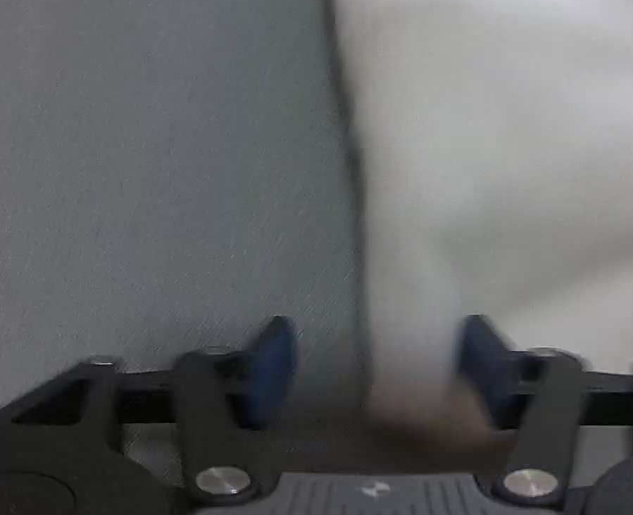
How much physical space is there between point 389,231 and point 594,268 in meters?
0.07

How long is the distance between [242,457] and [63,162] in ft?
0.47

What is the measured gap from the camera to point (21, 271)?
16.3cm

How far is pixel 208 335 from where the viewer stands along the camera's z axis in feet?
0.55

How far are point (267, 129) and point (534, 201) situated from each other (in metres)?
0.10

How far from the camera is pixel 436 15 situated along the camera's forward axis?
14.4cm

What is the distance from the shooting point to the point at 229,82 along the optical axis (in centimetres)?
18.5

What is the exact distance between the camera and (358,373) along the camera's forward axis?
16.8cm

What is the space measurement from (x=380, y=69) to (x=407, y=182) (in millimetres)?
36

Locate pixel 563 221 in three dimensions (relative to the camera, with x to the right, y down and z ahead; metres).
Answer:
(0.074, -0.010, 0.145)

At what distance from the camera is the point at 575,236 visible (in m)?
0.15

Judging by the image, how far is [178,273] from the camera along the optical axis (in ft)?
0.56

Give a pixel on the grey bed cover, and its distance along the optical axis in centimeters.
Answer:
(78, 154), 17.4 centimeters

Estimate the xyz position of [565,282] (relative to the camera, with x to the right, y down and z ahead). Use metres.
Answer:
(0.076, 0.009, 0.149)

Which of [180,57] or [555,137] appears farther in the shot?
[180,57]

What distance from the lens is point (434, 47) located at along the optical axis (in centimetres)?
14.4

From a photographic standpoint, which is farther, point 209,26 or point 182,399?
point 209,26
